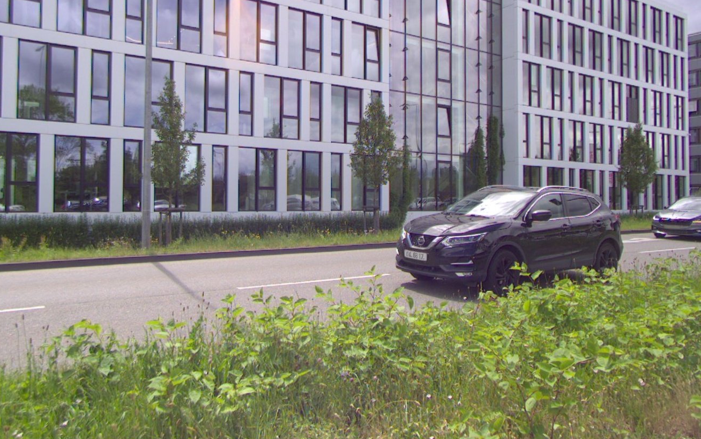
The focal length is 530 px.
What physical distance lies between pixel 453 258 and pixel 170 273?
465 cm

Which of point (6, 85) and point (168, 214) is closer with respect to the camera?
point (6, 85)

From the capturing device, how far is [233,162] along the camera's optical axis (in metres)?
24.5

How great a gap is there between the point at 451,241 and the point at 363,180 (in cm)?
1565

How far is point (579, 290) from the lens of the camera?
21.9 ft

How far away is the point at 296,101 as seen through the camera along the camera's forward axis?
87.7ft

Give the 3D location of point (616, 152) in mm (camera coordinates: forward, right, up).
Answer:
(36644, 17341, 4328)

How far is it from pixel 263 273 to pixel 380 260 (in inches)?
122

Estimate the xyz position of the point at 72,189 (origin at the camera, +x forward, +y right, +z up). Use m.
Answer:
(20.29, -11.27, 1.15)

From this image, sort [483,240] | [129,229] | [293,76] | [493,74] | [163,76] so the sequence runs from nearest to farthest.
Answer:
[483,240] → [163,76] → [129,229] → [293,76] → [493,74]

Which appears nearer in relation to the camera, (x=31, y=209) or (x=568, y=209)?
(x=568, y=209)

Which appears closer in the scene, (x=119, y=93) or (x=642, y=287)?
(x=642, y=287)

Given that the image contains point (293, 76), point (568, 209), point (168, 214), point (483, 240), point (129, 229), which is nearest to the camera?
point (483, 240)

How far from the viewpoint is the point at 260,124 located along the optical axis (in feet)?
83.1

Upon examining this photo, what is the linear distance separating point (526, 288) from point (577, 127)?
125ft

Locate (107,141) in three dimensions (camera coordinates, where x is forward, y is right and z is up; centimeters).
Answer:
(2103, -1018, 309)

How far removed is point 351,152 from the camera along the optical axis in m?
23.7

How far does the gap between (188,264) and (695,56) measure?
248 feet

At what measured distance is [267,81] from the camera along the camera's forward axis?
27572 mm

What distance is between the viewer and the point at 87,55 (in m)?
20.3

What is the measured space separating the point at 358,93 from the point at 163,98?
1370cm

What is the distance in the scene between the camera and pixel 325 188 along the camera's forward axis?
2788cm

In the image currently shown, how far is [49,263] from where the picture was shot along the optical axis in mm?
9452
